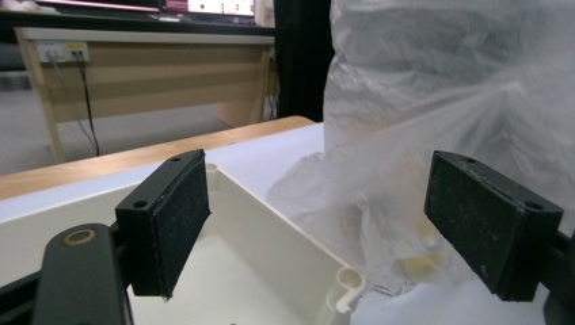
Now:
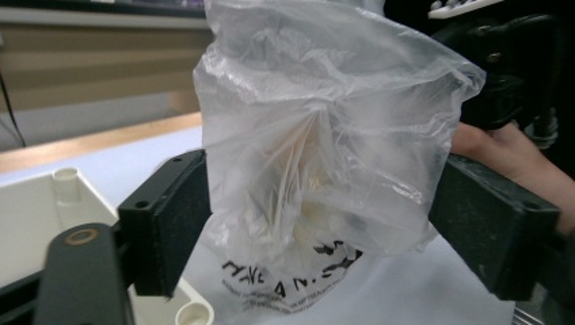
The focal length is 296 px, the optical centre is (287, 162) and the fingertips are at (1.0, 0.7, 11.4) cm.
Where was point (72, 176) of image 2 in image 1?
[214, 170]
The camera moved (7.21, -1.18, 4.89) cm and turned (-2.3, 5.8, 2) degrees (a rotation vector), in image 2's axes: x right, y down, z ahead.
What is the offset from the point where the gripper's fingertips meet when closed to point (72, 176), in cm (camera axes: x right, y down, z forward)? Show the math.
Match in image 1: (214, 170)
Lens distortion: small
Corrected for the turn = (214, 170) rotated by (2.3, -5.8, -2) degrees = (181, 161)
Parallax in x = 181 − 72 = 109 px
Pixels from centre = 181 − 287 = -106 px
Depth = (focal length × move right − pixels from centre × move ahead) / parallax = (296 × 7.21 − (-106) × 4.89) / 109 = (2134.16 − (-518.34)) / 109 = 2652.5 / 109 = 24.3 cm
Right of the camera ≈ -17.9 cm
Down from the camera ≈ 1.2 cm
From the fingertips = (right, down, depth) − fingertips = (-17.9, 1.2, 24.3) − (1.0, 0.7, 11.4) = (-18.9, 0.5, 12.9) cm
Would the fingertips close on that exact spot? no
